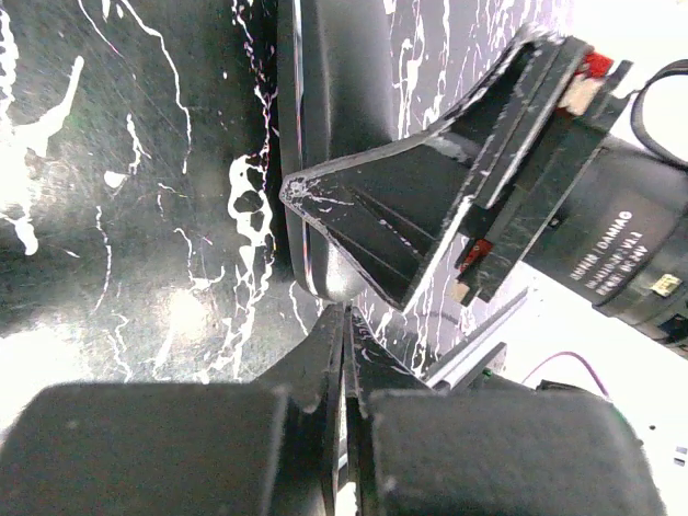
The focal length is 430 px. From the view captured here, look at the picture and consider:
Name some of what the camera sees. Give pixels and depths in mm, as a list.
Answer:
- case [336,82]: 186 mm

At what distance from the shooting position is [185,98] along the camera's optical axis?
0.550 feet

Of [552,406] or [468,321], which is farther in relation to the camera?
[468,321]

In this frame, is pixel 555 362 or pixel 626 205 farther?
pixel 555 362

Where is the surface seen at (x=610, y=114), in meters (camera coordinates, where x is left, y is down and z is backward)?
(-0.076, -0.041, -0.119)

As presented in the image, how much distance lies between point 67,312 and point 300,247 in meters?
0.101

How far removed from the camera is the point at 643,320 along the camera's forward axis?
0.147 meters

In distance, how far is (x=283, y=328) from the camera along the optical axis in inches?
9.39

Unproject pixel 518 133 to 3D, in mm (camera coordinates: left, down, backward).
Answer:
(-48, -35, -117)

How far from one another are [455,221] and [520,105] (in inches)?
1.57

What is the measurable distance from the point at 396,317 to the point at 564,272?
0.190m

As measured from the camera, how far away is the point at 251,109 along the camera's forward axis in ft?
0.632

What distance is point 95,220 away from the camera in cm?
15.1

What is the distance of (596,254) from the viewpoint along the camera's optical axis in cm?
14.6

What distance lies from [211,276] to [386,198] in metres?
0.088

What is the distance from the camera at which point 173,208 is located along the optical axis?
0.173 meters

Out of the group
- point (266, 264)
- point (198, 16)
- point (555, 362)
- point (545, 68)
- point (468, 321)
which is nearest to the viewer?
point (545, 68)

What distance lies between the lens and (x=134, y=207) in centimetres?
16.0
